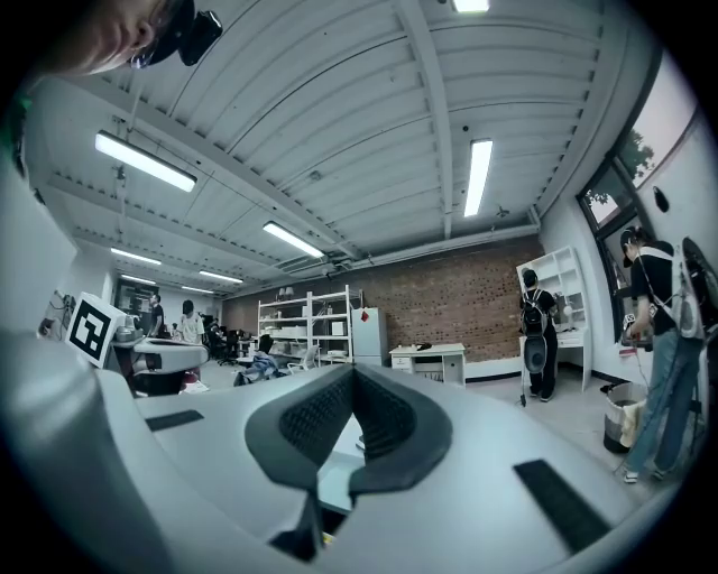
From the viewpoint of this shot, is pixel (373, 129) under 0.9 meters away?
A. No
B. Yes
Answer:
A
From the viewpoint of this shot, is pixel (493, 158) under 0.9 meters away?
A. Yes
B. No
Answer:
B
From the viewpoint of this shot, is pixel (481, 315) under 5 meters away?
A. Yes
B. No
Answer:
A
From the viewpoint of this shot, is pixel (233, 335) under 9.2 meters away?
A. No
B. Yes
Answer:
B
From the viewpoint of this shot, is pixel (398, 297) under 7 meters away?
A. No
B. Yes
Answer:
B
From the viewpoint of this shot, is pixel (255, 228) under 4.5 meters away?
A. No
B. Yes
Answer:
B
